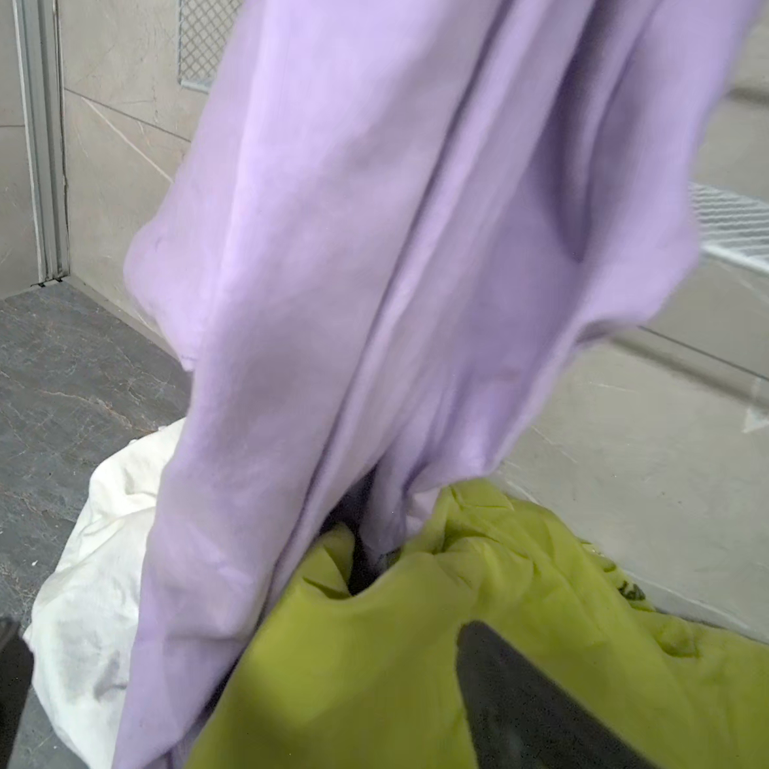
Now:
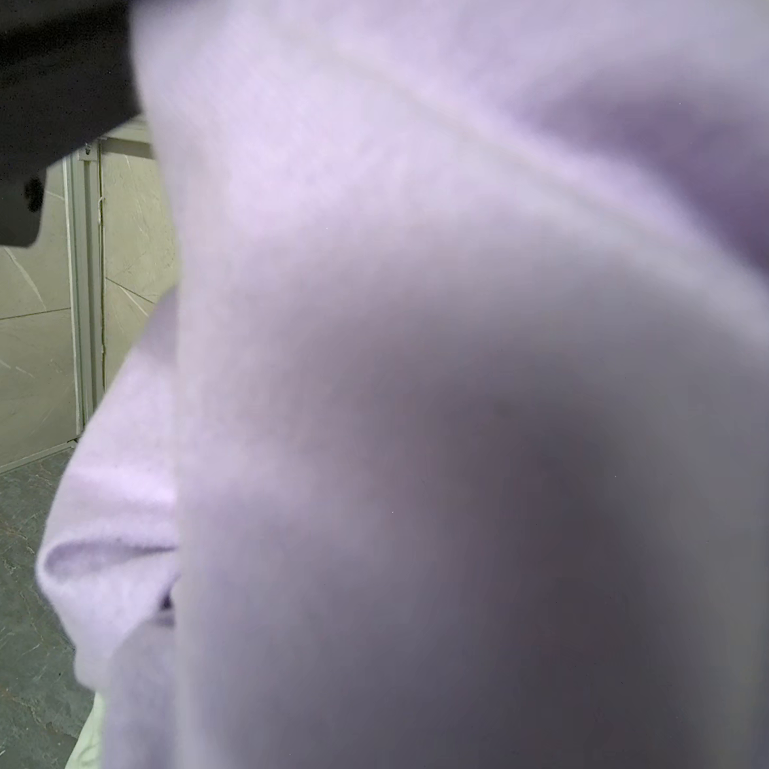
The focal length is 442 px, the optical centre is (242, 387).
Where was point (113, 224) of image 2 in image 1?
[71, 13]
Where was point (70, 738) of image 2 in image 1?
[67, 522]
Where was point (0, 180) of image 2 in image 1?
out of view
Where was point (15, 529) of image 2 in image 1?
out of view
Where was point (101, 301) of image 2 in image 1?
[60, 120]
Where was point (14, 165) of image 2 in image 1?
out of view
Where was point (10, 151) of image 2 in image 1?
out of view
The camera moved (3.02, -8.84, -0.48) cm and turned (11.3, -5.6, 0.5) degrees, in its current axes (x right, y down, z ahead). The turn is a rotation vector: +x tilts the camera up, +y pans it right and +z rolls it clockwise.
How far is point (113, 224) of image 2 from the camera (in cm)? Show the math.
Match in image 1: (71, 13)
Lens distortion: small, but non-square pixels can throw off triangulation
Depth ≈ 61.4 cm
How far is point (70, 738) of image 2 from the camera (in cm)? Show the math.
Match in image 1: (67, 522)
Lens distortion: small, but non-square pixels can throw off triangulation
Depth ≈ 35.4 cm
